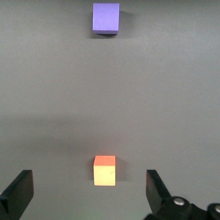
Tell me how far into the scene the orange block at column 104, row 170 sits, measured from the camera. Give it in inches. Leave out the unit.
21.6
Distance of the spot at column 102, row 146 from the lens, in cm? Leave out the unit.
59.1
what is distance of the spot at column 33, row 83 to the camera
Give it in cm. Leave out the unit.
54.8
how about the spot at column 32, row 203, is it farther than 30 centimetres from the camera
Yes
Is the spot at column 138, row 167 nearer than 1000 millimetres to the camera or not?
Yes
